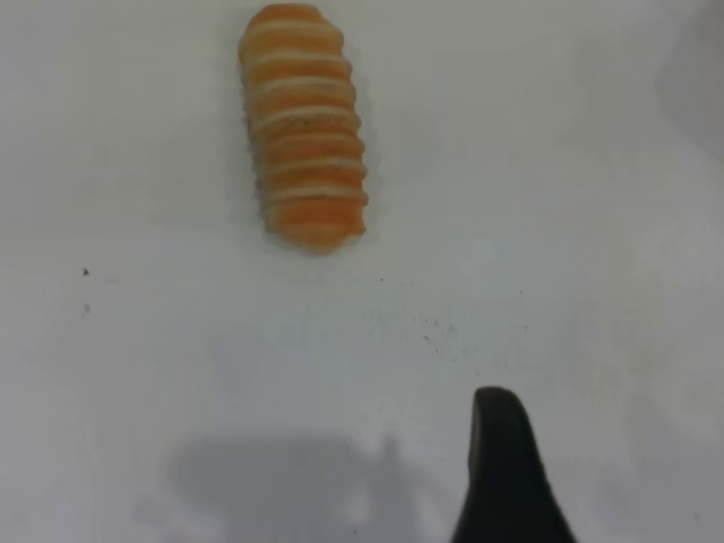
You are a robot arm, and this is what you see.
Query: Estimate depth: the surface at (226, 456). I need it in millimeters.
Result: ~339mm
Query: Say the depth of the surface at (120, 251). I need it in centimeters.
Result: ~36.5cm
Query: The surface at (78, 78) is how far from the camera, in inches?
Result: ~15.4in
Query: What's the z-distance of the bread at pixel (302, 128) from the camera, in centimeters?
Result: ~34.1cm
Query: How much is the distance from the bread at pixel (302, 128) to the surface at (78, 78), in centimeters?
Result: ~14.4cm
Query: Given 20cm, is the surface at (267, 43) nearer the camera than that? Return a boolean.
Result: false
